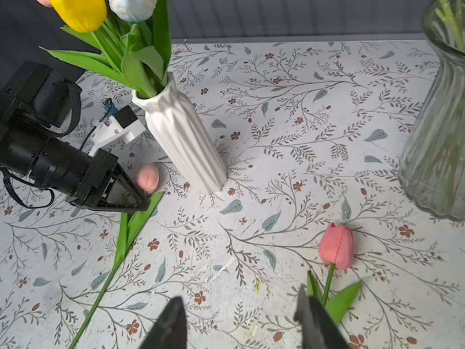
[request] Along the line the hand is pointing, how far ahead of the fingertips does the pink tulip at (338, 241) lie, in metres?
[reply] ~0.188 metres
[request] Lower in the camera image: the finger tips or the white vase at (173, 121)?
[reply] the finger tips
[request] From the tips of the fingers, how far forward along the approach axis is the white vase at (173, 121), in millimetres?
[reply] ~262 millimetres
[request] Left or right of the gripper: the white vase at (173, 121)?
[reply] left
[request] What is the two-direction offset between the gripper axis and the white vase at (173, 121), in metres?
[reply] 0.087 metres left / 0.054 metres down
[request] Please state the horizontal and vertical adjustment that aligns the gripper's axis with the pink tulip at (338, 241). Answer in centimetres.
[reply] 9.6 centimetres right / 15.3 centimetres down
